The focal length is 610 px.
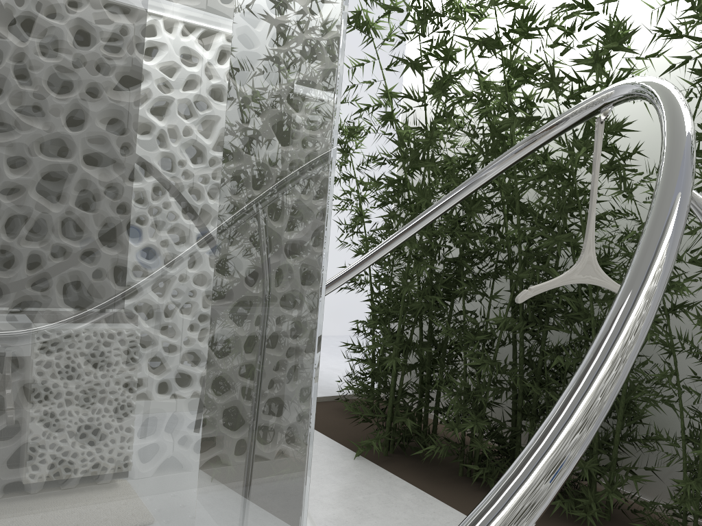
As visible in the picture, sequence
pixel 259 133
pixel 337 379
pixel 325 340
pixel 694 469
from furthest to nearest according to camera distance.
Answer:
1. pixel 325 340
2. pixel 337 379
3. pixel 694 469
4. pixel 259 133

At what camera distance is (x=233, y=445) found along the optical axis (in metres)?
1.55

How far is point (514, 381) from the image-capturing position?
385 cm

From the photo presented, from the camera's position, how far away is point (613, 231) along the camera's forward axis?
3748 mm

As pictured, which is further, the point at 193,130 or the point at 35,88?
the point at 193,130

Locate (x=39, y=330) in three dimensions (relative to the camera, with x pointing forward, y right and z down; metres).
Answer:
(1.28, -0.66, 0.14)

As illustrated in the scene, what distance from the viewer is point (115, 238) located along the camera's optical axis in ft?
4.44

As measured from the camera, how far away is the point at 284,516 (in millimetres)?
1645

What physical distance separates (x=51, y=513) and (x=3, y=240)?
596mm

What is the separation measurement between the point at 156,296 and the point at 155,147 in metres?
0.34

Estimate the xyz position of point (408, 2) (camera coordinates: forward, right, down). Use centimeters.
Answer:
(1043, 98, -447)

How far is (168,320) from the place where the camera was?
1433mm

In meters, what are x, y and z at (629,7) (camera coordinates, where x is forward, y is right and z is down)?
(4.15, 1.90, -1.75)

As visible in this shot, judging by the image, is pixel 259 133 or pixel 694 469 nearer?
pixel 259 133

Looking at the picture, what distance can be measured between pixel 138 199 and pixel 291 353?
56 centimetres

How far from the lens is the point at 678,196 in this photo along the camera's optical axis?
3.31 feet

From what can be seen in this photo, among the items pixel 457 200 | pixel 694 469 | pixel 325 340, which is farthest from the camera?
pixel 325 340

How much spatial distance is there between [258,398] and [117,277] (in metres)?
0.48

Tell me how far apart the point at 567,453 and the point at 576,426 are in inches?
1.5

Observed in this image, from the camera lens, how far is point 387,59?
10268 mm

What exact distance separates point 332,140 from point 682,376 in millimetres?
3114

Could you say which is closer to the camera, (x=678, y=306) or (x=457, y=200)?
(x=457, y=200)

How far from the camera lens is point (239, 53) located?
4.89ft
